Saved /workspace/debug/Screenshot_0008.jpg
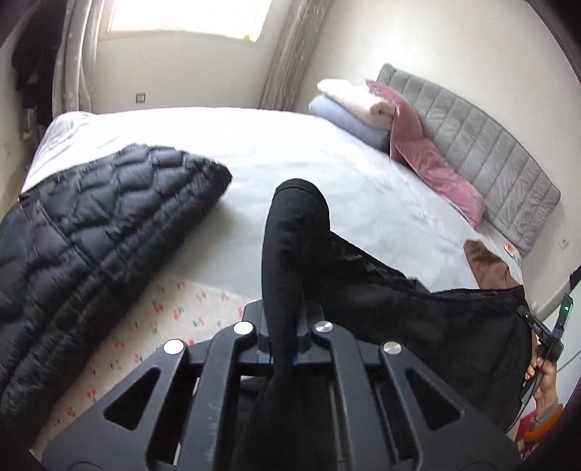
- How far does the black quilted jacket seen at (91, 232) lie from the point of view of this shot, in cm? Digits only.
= 20.2
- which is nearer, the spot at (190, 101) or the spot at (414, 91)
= spot at (414, 91)
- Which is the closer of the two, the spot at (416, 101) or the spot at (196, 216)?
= spot at (196, 216)
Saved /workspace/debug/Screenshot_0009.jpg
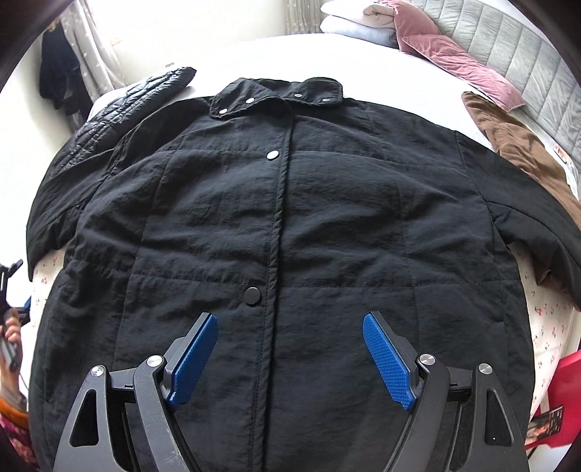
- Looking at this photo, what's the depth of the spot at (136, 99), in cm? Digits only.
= 36.8
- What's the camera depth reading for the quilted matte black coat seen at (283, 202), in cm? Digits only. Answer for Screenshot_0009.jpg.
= 21.6
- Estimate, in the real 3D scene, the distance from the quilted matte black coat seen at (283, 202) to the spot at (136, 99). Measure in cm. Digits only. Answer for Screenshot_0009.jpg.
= 55.1
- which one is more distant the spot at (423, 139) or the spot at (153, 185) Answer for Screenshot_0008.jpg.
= spot at (423, 139)
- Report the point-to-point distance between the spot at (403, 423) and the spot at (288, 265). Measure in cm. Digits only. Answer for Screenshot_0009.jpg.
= 16.8
